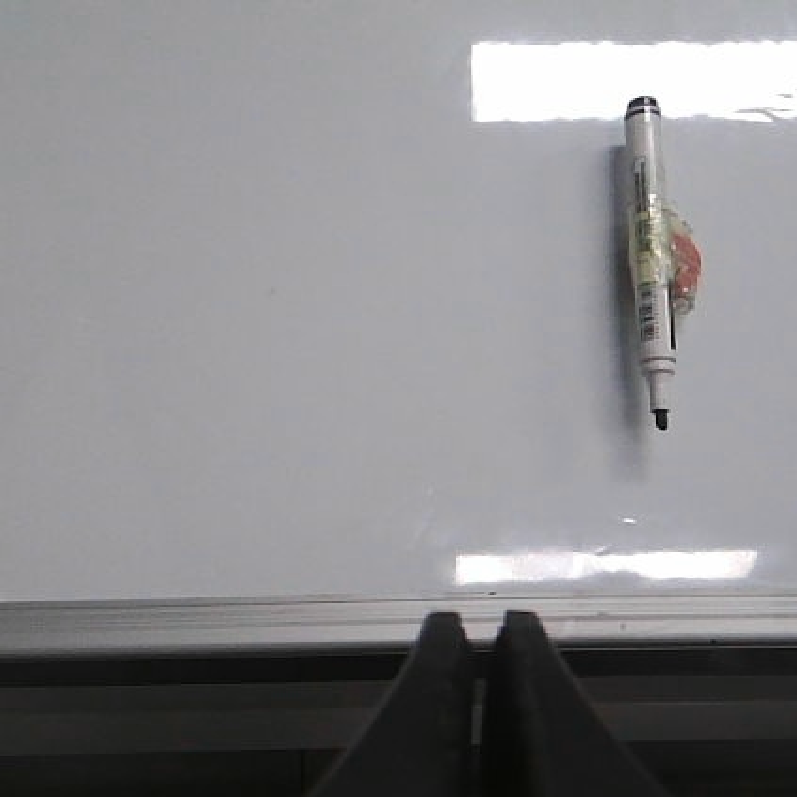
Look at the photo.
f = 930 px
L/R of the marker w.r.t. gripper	right
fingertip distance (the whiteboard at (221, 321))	0.27 metres
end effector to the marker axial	0.26 metres
